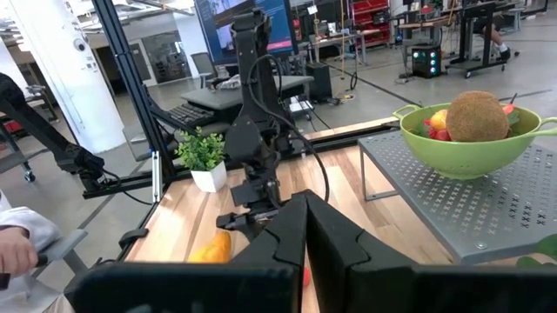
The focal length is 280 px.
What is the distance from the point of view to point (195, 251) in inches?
21.57

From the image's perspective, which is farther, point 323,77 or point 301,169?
point 323,77

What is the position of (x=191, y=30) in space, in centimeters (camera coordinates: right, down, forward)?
(-135.1, -194.7, 432.8)

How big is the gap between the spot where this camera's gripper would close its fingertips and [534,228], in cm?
29.5

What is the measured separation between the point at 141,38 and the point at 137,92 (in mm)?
4225

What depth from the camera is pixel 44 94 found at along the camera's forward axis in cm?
379.6

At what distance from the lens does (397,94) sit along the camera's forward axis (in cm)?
382.5

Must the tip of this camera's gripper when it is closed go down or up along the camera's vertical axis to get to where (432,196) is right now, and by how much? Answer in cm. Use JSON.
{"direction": "down", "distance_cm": 2.9}

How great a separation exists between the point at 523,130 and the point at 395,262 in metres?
0.433

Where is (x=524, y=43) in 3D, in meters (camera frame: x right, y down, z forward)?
(4.213, -1.955, 4.823)

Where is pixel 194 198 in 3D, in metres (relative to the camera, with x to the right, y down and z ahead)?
(-0.221, 0.107, 0.742)

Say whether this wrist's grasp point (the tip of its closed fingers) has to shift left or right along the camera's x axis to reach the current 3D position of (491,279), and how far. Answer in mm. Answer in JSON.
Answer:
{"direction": "right", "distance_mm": 16}

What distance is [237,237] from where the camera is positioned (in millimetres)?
555

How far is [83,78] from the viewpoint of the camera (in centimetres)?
356.5

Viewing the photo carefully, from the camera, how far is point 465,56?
4362 mm

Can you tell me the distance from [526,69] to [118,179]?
489.6cm

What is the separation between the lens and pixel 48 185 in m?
3.263

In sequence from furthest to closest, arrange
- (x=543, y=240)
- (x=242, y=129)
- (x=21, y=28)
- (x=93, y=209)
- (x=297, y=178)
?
(x=21, y=28) > (x=93, y=209) > (x=297, y=178) > (x=242, y=129) > (x=543, y=240)

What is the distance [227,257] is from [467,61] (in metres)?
5.317

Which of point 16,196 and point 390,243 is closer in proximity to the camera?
point 390,243

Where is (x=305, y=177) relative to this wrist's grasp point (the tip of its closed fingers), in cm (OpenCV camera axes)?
(5.6, 3.3, 62.4)

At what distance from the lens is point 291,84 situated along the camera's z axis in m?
1.170

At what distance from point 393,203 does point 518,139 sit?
0.919 feet

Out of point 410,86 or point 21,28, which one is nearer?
point 21,28

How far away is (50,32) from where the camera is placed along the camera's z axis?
10.763 feet

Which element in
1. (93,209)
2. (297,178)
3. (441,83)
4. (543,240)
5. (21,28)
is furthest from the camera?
(441,83)

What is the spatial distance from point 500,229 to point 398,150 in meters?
0.214
